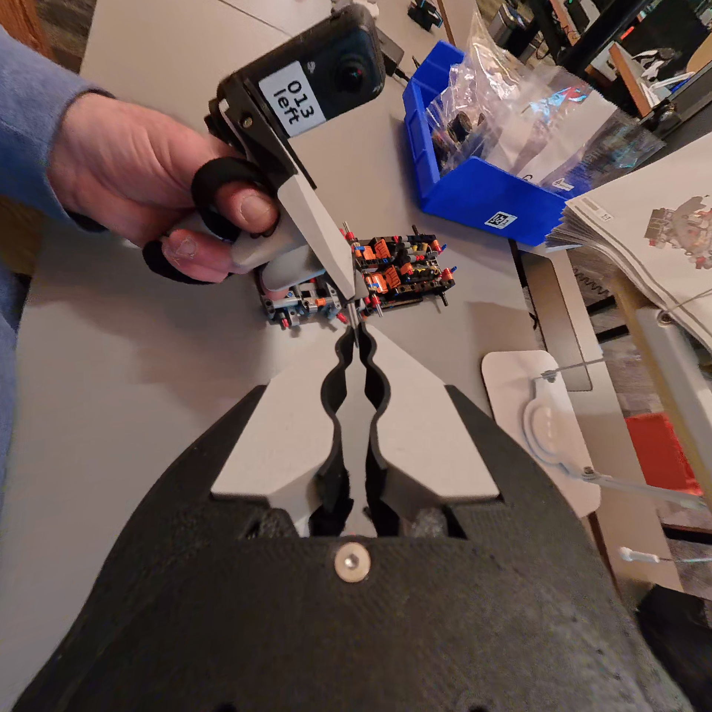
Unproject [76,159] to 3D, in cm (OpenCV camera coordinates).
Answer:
(-15.9, -11.2, 17.0)

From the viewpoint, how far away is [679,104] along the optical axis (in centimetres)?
55.5

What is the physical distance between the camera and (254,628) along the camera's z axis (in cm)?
4.2

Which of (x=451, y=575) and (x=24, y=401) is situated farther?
(x=24, y=401)

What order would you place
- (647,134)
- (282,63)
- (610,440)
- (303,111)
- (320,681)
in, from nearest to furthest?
(320,681) < (282,63) < (303,111) < (647,134) < (610,440)

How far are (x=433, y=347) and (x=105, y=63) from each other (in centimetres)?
45.1

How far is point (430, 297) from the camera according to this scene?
396mm

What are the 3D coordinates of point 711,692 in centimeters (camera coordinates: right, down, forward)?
(38.5, 36.4, 32.4)

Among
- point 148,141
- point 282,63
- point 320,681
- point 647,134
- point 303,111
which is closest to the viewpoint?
point 320,681

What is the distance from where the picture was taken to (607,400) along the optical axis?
50.4 centimetres

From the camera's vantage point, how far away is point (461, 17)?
0.755 metres

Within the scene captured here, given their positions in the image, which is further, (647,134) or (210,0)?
(210,0)

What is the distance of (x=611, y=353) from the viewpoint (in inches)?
82.89

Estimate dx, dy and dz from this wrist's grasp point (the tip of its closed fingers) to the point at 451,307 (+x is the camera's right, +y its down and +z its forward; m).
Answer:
(0.130, -0.052, 0.255)

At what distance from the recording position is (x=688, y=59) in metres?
1.436

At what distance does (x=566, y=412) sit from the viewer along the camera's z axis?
0.438 metres

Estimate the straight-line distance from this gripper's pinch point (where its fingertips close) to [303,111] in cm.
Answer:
17.1

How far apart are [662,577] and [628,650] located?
2.027 feet

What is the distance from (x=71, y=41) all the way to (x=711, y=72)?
6.263ft

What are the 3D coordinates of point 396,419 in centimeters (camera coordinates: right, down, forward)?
(1.1, 1.7, 8.2)

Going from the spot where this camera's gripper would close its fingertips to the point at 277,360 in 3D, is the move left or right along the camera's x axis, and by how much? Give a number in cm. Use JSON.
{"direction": "left", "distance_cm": 7.5}

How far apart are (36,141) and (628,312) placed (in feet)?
1.465

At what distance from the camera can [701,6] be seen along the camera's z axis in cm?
388.2

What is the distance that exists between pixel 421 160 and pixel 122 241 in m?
0.374

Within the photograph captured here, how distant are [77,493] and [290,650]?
23.8 centimetres

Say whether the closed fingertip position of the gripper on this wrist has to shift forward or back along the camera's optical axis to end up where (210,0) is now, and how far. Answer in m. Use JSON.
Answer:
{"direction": "forward", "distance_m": 0.236}

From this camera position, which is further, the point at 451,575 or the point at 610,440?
the point at 610,440
